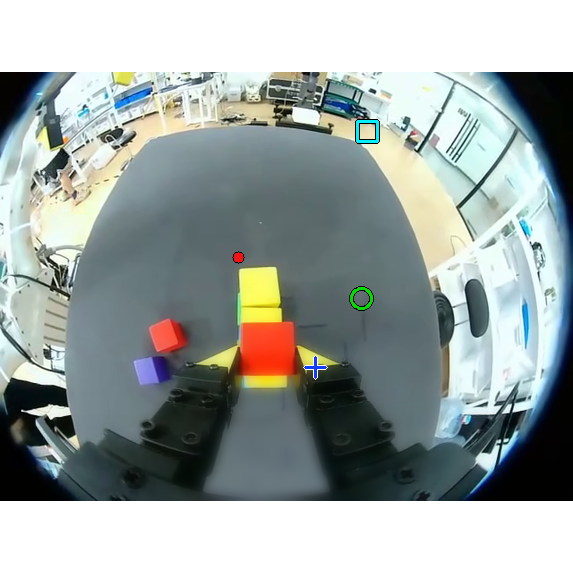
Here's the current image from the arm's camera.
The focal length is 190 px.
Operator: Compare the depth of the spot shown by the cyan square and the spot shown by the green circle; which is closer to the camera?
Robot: the spot shown by the green circle
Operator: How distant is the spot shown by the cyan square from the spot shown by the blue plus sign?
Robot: 368.7 cm
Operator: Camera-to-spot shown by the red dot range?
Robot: 24.9 cm
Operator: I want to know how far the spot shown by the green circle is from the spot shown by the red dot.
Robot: 18.0 cm
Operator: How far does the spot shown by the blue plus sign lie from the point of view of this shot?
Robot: 7.5 cm
